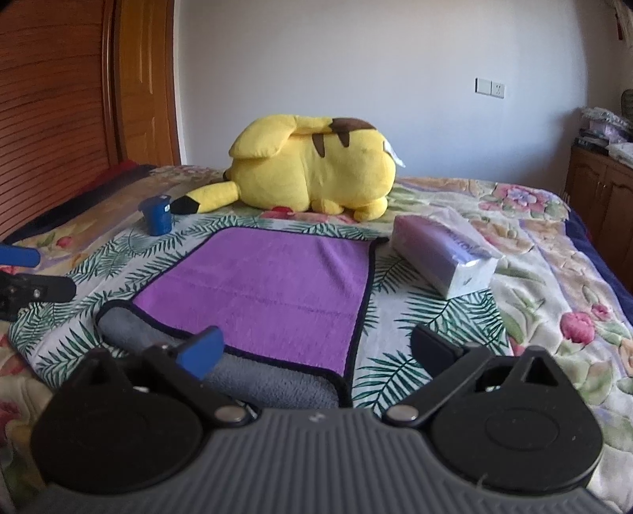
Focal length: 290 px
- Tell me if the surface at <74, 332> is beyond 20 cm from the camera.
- yes
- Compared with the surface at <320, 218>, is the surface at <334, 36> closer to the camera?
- no
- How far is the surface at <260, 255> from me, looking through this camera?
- 43.0 cm
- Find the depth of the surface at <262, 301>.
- 33.8 cm
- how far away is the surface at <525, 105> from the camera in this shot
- 111.2 cm
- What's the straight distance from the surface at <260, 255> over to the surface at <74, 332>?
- 29.2 cm
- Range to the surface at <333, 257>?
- 41.9 cm
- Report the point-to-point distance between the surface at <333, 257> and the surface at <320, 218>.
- 20.4 cm
